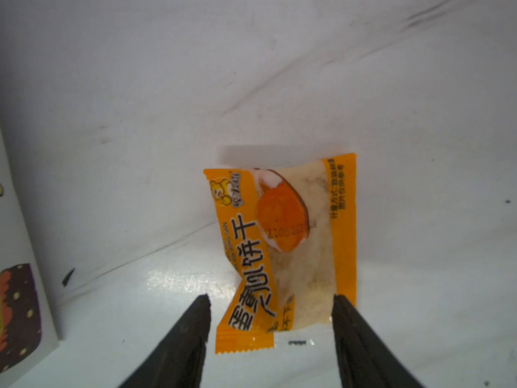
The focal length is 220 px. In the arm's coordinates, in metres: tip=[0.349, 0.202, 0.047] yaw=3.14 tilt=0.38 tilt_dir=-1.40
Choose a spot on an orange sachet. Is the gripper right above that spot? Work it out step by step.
Orange sachet: pixel (289, 241)
Going straight down, the gripper lands at: (268, 294)
Gap right in the picture: about 0.010 m
Gap up in the picture: about 0.023 m
Picture right, in the arm's axes = (cos(yaw), sin(yaw)) = (cos(3.14), sin(3.14)) = (-1.000, 0.002)
Picture up, in the arm's axes = (-sin(yaw), cos(yaw)) = (-0.002, -1.000)
Move = gap right * picture right + gap up * picture up = 0.010 * (-1.000, 0.002) + 0.023 * (-0.002, -1.000) = (-0.010, -0.023) m
New position = tip + move = (0.349, 0.202) + (-0.010, -0.023) = (0.339, 0.179) m
Distance to move = sqrt((-0.010)^2 + (-0.023)^2) = 0.025 m
Lined up (within 0.02 m)? 0.025 >= 0.02, so no
